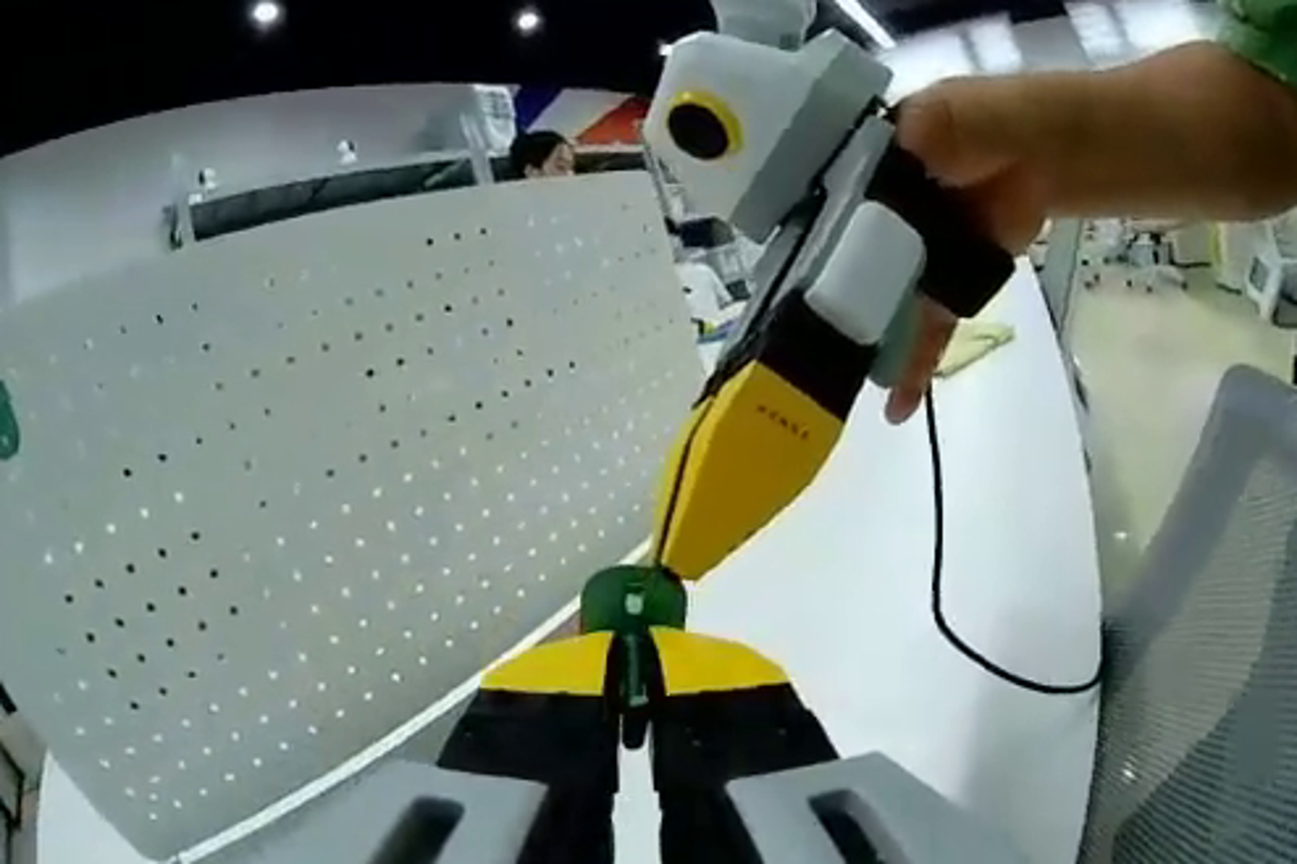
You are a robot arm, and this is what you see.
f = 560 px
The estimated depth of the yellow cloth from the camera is 815 mm.
